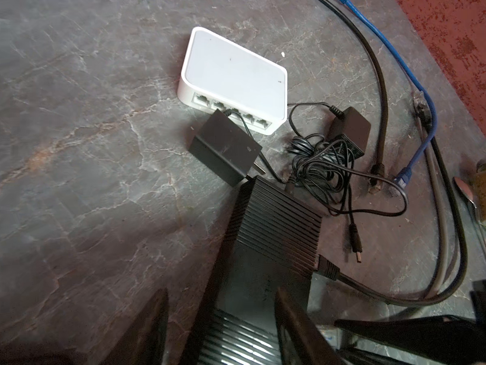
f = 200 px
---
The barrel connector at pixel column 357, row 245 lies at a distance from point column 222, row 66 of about two hundred four millimetres.
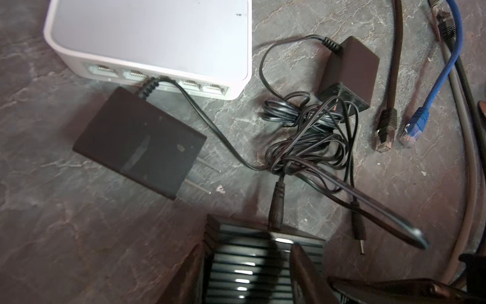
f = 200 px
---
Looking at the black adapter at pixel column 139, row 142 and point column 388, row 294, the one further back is point column 388, row 294.
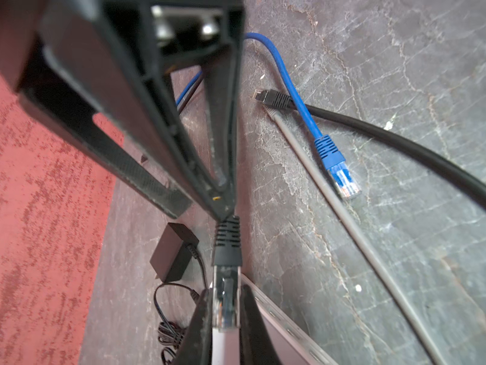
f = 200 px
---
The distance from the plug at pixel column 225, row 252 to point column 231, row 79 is sixty-seven millimetres.
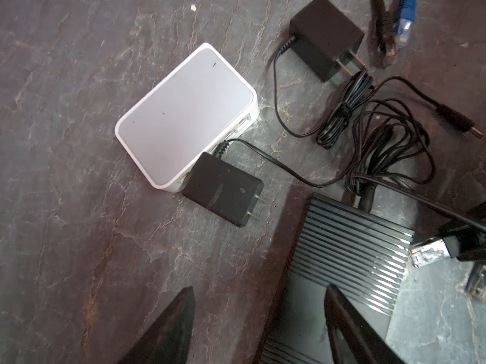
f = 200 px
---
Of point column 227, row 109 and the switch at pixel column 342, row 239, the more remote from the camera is point column 227, row 109.
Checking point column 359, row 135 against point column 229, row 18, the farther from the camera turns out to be point column 229, row 18.
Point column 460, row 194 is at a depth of one hundred forty millimetres.
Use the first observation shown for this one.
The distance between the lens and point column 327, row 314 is one hundred eighty-four millimetres.
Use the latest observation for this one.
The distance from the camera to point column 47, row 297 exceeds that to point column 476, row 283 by fifty-six millimetres.
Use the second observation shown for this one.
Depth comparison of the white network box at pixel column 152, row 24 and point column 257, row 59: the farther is point column 257, row 59.
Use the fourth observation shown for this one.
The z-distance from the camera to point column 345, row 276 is one hundred twenty-three millimetres.
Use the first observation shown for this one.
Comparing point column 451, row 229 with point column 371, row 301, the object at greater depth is point column 451, row 229.
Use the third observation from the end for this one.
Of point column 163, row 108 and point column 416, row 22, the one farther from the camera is point column 416, row 22.
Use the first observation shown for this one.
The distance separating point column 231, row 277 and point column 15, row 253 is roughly one hundred twenty-five millimetres.
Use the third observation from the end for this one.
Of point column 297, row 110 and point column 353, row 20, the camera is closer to point column 297, row 110.
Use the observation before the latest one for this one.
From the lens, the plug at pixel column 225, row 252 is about eighty-nine millimetres away.
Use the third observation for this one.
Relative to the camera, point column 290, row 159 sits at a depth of one hundred eighty millimetres.
